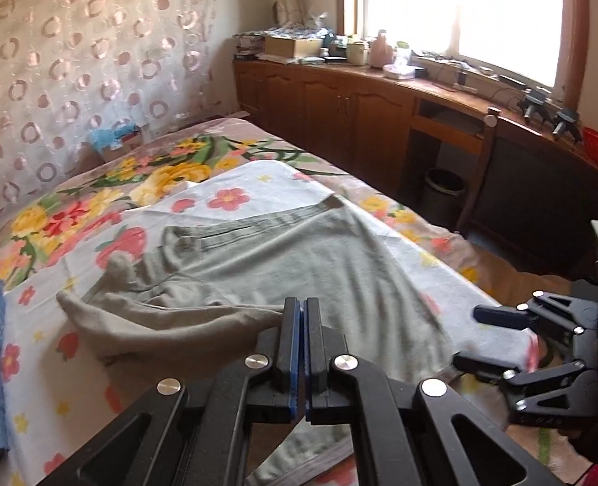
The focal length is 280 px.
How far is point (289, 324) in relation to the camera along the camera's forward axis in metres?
0.097

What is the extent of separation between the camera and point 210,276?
0.272 meters

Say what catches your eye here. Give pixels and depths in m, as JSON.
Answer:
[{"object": "dark bin", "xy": [444, 192], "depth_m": 1.304}, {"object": "white towelling sheet", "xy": [264, 178], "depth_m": 0.411}]

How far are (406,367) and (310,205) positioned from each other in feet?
0.755

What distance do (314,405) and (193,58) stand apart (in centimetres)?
216.2

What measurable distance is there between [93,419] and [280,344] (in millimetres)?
219

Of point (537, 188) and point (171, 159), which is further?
point (171, 159)

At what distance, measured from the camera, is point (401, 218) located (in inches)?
25.88

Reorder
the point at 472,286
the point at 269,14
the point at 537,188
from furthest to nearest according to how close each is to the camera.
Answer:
the point at 269,14 > the point at 537,188 > the point at 472,286

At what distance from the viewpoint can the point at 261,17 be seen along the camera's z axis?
1.700 meters

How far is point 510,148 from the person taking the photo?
20.77 inches

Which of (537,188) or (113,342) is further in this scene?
(537,188)

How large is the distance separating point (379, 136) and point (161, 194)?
3.407ft

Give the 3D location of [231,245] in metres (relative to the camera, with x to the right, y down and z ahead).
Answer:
(-0.074, 0.003, 0.308)

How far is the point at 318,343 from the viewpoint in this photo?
3.43 inches

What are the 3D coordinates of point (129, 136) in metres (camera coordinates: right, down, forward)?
(-1.068, -0.664, 1.463)

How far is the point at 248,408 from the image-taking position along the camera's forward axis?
0.064 metres

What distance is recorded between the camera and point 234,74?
1.874 metres
